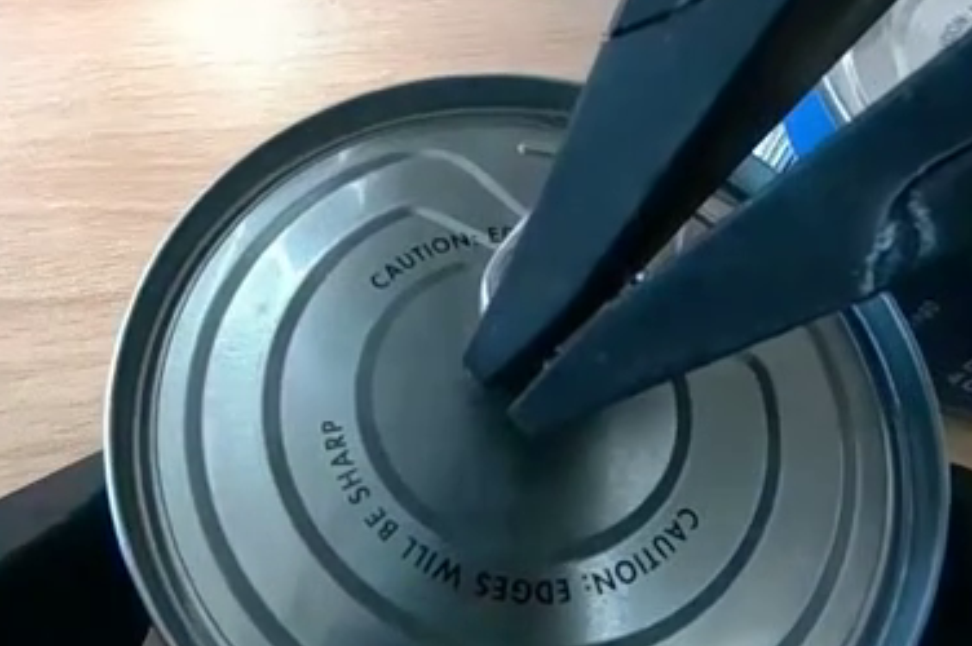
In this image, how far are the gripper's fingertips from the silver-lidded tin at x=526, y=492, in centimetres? 2.6 cm
